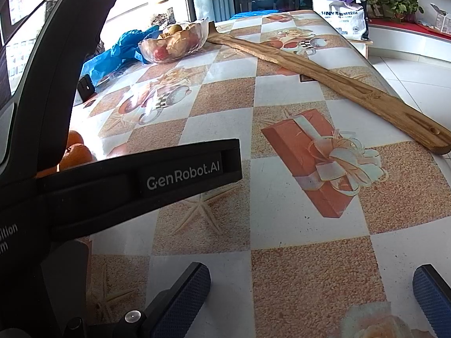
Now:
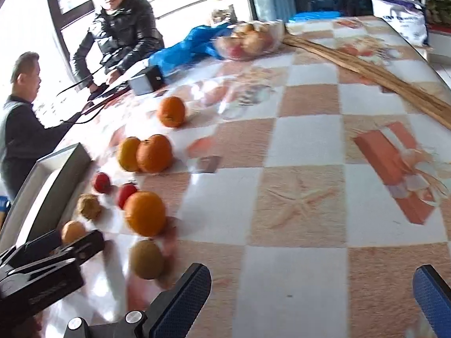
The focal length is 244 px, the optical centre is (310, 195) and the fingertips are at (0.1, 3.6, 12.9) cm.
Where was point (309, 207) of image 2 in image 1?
[212, 209]
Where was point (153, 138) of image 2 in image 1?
[76, 148]
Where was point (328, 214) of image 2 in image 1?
[231, 215]
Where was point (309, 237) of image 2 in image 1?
[211, 242]
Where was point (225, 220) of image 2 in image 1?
[132, 229]
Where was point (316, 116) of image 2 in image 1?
[227, 111]
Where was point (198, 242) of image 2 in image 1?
[109, 255]
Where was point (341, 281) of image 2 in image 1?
[245, 289]
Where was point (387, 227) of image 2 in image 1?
[297, 224]
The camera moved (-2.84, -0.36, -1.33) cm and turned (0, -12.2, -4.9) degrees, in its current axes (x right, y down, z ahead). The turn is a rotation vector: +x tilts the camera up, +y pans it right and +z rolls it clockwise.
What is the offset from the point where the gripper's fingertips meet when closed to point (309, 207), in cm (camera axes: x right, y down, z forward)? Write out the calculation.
Same point in image 1: (212, 209)
Lens distortion: too large to triangulate
Depth by eye: about 15.8 cm
Right of the camera = (x - centre x) * depth / focal length = (309 - 310) * 15.8 / 244 = -0.1 cm
Down from the camera = (y - centre y) * depth / focal length = (207 - 195) * 15.8 / 244 = 0.8 cm
From the fingertips = (right, down, depth) - fingertips = (-0.1, 0.8, 15.8) - (0.1, 3.6, 12.9) = (-0.2, -2.8, 2.9) cm
Between the fingers? no
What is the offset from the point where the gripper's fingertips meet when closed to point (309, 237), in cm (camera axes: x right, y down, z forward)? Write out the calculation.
Same point in image 1: (211, 242)
Lens distortion: too large to triangulate
Depth by eye: about 14.5 cm
Right of the camera = (x - centre x) * depth / focal length = (309 - 310) * 14.5 / 244 = -0.1 cm
Down from the camera = (y - centre y) * depth / focal length = (237 - 195) * 14.5 / 244 = 2.5 cm
From the fingertips = (right, down, depth) - fingertips = (-0.1, 2.5, 14.5) - (0.1, 3.6, 12.9) = (-0.2, -1.1, 1.6) cm
Between the fingers? no
